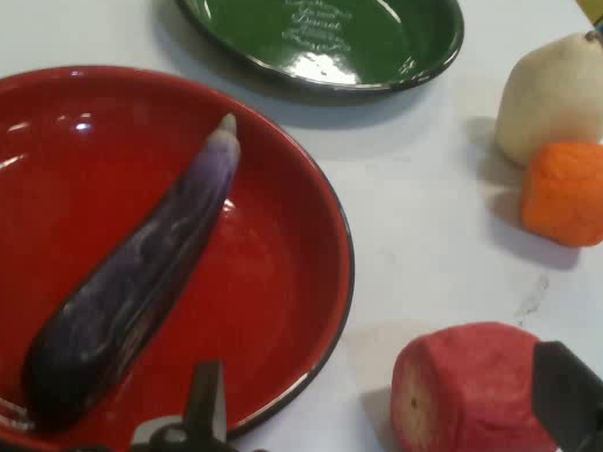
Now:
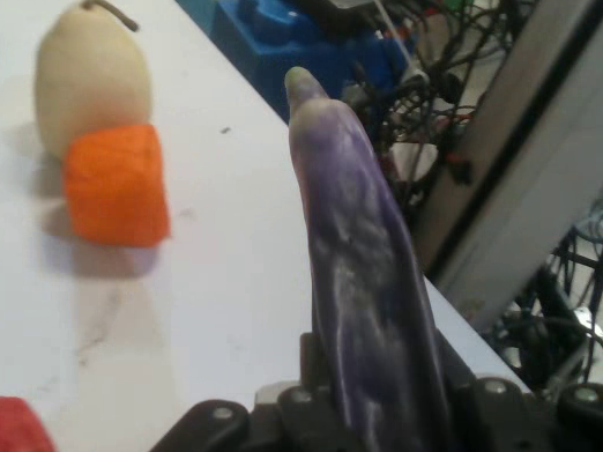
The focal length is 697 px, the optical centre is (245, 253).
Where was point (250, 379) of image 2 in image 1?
out of view
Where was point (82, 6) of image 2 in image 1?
[585, 37]
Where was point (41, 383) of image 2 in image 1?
hidden
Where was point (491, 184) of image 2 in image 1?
out of view
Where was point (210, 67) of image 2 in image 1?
out of view
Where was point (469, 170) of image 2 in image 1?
out of view
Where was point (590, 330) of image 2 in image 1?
out of view
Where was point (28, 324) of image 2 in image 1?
[477, 280]
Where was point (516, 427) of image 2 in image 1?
on the gripper
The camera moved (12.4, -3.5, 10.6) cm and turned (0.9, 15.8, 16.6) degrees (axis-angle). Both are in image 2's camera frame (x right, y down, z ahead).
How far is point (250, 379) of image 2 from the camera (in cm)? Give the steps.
Same point in image 1: out of view, so can't triangulate
Depth ≈ 34.3 cm
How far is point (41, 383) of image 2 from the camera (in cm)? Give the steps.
Same point in image 1: hidden, so can't triangulate
Depth ≈ 31.7 cm
